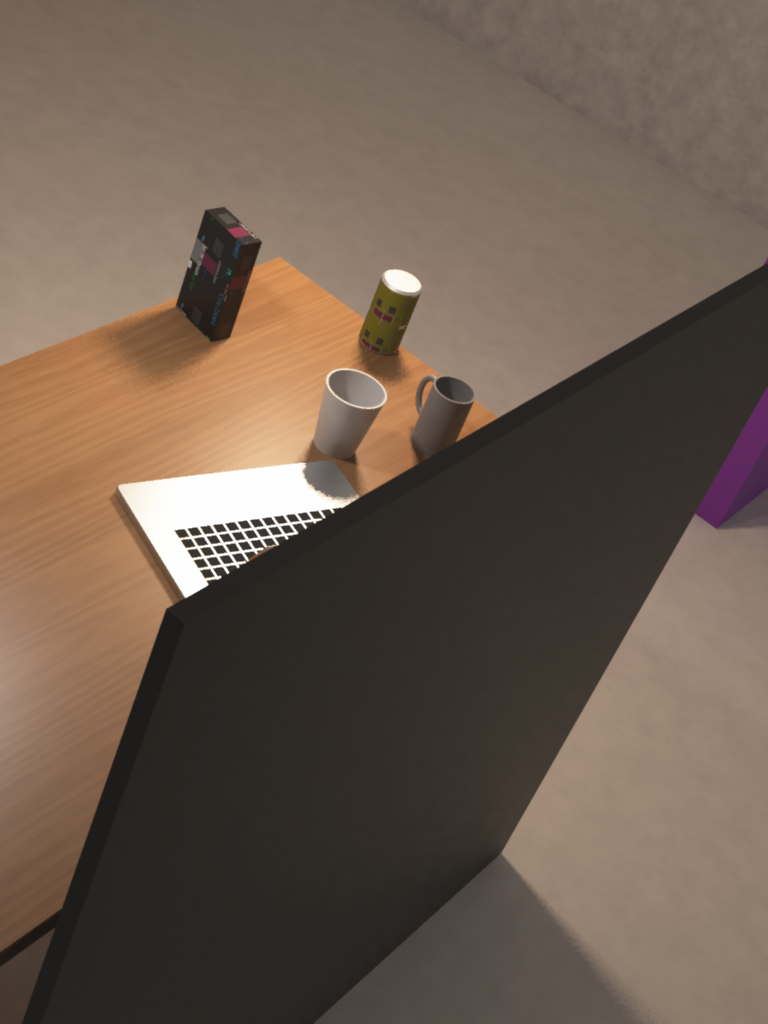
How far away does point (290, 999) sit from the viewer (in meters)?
2.539

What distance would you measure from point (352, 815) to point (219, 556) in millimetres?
391

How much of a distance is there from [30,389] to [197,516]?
0.317 m

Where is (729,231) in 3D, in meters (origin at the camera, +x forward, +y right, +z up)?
(5.365, 1.023, 0.830)

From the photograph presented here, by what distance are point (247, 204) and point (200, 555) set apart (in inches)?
94.09

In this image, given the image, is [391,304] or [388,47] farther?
[388,47]

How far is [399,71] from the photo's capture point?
17.907 feet

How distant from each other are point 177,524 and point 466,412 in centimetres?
50.8

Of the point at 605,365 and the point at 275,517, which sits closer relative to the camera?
the point at 605,365

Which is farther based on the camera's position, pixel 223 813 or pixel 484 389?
pixel 484 389

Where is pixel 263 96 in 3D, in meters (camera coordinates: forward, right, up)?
(5.046, -0.336, 1.157)

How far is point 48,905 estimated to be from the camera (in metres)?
1.868

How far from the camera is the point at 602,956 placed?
10.069 ft

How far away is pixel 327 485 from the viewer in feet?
8.314

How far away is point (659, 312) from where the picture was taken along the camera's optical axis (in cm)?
484.8

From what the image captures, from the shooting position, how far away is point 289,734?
1782mm

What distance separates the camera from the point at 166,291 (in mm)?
4158
